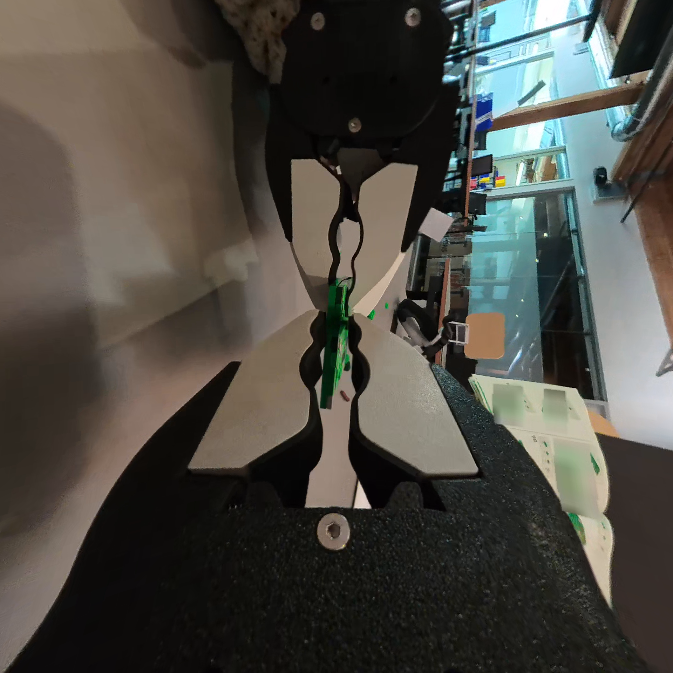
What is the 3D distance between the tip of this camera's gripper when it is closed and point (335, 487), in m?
0.29

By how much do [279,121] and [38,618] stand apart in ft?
0.74

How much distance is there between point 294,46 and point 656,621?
0.68 metres

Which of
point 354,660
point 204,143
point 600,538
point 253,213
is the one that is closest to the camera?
point 354,660

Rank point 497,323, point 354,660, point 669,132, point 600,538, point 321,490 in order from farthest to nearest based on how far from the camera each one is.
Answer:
point 669,132 > point 497,323 > point 600,538 > point 321,490 > point 354,660

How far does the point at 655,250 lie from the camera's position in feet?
12.22

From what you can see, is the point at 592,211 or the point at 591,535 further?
the point at 592,211

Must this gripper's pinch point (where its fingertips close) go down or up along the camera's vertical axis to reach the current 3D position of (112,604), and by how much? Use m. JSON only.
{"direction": "down", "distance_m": 0.049}

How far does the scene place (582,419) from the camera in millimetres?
457

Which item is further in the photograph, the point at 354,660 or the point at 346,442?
the point at 346,442

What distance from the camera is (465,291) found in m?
4.70

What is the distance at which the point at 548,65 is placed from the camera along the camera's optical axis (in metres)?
4.53

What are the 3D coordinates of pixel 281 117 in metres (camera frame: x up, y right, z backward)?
(0.108, -0.027, -0.139)

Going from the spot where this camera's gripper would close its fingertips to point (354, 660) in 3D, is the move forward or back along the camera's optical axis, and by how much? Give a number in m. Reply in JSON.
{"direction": "back", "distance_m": 0.106}

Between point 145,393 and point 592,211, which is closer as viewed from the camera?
point 145,393

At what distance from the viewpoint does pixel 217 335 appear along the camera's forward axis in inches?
6.58

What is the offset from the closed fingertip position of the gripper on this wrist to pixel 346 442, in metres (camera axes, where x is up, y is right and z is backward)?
(-0.153, 0.014, -0.236)

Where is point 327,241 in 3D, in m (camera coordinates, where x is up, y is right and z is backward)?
(0.051, -0.005, -0.152)

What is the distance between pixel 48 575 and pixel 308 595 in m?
0.13

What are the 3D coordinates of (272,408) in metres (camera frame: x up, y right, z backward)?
(-0.020, -0.018, -0.078)

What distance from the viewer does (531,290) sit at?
14.050 feet

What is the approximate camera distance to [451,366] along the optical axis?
2.81 m

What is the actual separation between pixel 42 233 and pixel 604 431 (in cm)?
67.6

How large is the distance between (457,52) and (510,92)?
4.336 feet

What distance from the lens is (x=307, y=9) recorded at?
122 mm

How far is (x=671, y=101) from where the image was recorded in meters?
3.34

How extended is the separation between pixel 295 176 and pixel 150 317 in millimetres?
99
